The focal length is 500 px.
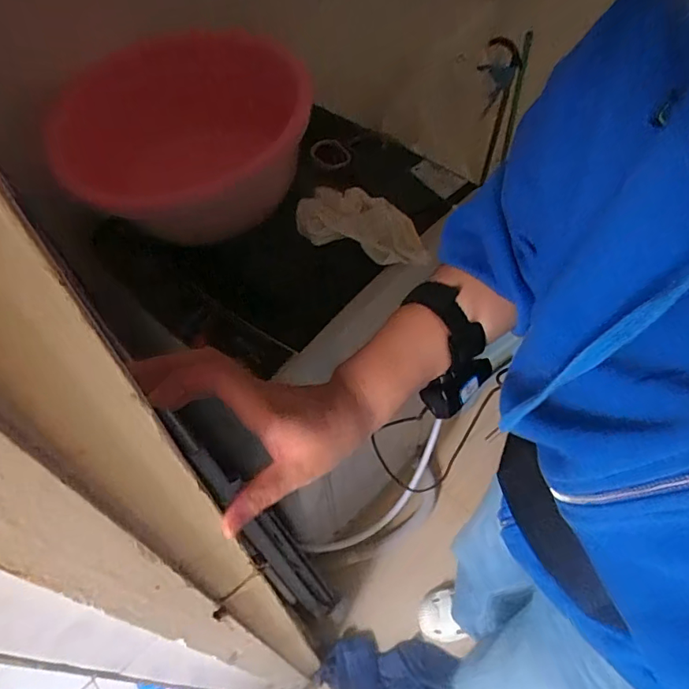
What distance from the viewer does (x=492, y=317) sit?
42.3 cm

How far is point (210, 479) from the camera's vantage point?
11.86 inches

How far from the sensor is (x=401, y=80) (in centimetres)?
122.0

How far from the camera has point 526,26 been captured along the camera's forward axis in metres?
1.397

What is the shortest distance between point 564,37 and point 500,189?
1441 millimetres

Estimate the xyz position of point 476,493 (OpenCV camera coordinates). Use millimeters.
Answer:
(355, 401, 1344)

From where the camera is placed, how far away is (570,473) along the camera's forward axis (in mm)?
273

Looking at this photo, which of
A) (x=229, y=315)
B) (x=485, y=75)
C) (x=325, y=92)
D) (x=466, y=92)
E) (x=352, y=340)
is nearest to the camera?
(x=352, y=340)

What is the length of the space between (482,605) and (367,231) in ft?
2.497

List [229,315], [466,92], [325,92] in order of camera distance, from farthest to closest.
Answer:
[466,92], [325,92], [229,315]

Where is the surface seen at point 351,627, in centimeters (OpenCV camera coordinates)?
(1.8, 68.3, 120.9)

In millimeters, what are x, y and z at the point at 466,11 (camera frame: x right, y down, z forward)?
(300, -820, 1232)

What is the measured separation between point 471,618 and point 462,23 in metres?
1.390

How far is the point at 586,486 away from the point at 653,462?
0.046m

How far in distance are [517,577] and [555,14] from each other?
1505 millimetres

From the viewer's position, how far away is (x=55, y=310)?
0.146m

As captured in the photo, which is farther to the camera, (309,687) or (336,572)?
(336,572)

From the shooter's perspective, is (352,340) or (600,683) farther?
(352,340)

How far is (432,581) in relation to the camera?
1264mm

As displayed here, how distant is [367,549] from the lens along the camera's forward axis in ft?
4.227

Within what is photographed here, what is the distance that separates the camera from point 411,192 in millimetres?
942

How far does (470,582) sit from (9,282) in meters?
1.066

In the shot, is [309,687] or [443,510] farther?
[443,510]
